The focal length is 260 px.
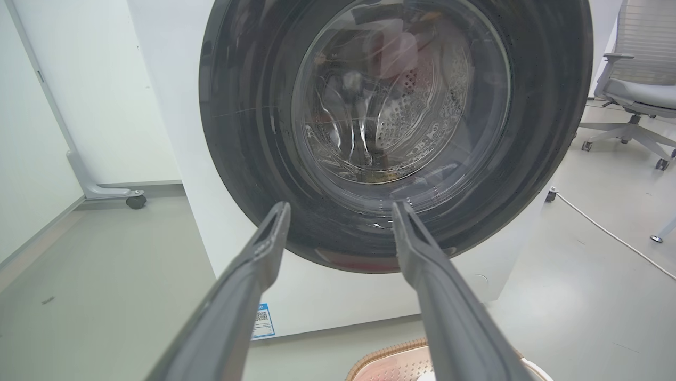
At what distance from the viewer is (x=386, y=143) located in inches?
16.60

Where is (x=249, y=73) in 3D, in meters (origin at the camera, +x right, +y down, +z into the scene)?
(-0.097, -0.129, 0.290)

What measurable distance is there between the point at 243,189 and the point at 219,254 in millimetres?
152

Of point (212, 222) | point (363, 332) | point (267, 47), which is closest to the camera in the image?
point (267, 47)

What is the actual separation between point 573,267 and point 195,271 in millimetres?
1152

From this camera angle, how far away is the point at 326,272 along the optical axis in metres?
0.48

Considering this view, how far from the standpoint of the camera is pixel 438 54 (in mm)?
355

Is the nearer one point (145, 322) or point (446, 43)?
point (446, 43)

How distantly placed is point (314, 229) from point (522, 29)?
1.226 feet

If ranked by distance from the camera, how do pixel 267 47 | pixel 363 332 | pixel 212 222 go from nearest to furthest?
pixel 267 47 → pixel 212 222 → pixel 363 332

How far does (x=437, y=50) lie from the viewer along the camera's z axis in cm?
35.2

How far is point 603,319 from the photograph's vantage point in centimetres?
64.1

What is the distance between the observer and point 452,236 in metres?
0.43

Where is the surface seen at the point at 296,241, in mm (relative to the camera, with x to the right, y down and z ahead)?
(-64, 81, 408)

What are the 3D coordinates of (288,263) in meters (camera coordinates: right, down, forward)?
(-0.086, 0.129, 0.455)

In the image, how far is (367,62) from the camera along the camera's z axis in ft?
1.15

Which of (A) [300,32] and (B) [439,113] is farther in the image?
(B) [439,113]

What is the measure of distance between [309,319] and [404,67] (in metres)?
0.51

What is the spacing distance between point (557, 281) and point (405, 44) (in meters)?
0.85

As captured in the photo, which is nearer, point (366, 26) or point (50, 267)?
point (366, 26)

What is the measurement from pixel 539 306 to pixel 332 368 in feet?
1.91

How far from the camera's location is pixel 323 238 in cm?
41.4

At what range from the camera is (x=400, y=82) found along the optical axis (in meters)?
0.37
